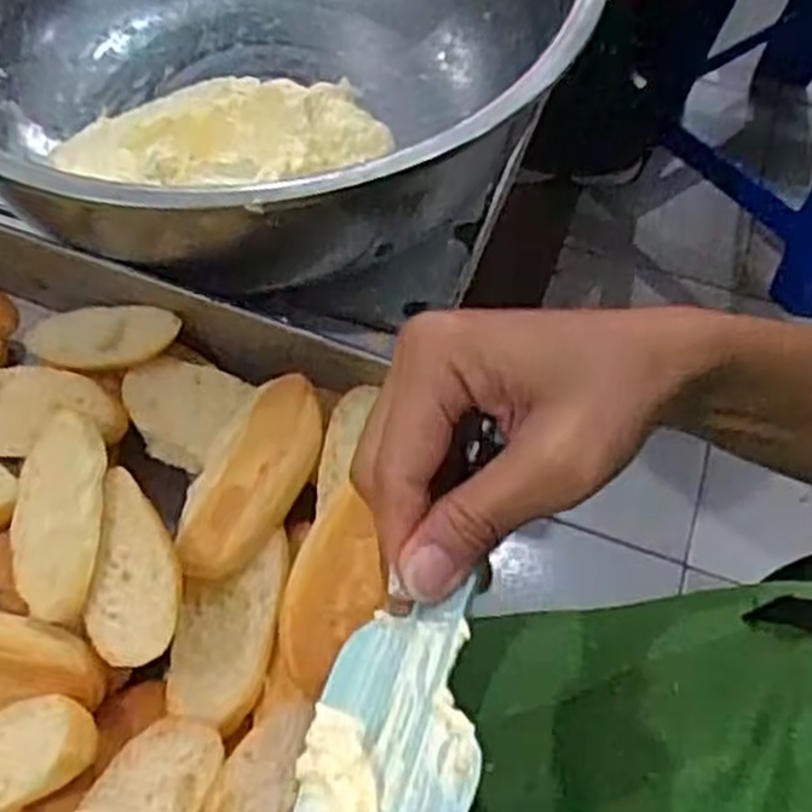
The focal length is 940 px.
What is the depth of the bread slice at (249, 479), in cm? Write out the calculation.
Opposite edges: (309, 382), (187, 578)
True size ~ 10.0 cm
Size in the image = sqrt((309 - 187)**2 + (578 - 382)**2) = 231 px
Distance = focal length * true size / size in the image = 940 * 10.0 / 231 = 40.7 cm
